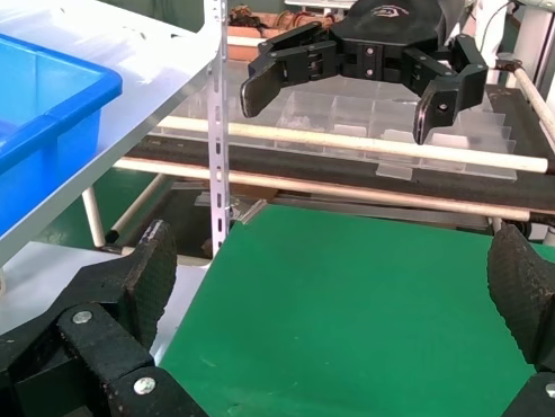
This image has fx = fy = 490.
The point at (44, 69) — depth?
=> 37.9 centimeters
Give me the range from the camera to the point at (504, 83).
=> 136.2 centimeters
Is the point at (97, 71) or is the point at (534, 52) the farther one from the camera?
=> The point at (534, 52)
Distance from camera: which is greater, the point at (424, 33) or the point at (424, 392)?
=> The point at (424, 392)
